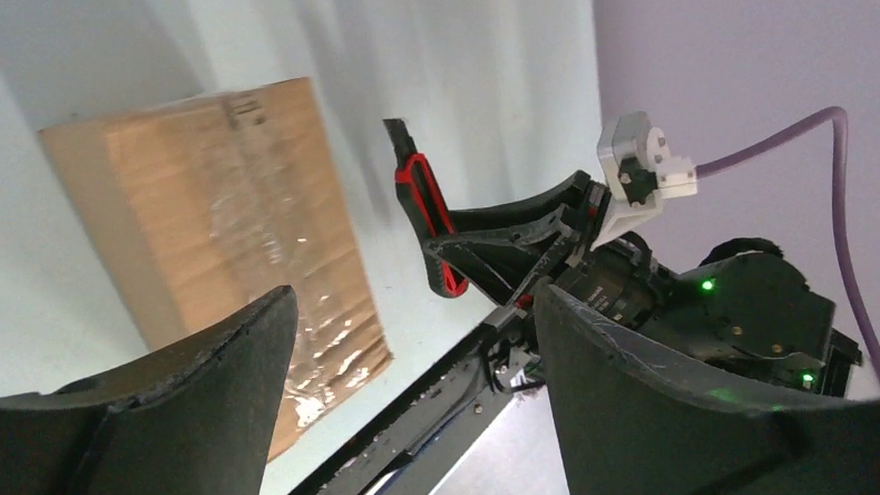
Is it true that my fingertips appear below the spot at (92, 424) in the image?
No.

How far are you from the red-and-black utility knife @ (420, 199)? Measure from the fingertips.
Roughly 20.7cm.

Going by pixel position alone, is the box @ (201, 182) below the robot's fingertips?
No.

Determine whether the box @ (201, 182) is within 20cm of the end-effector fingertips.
yes

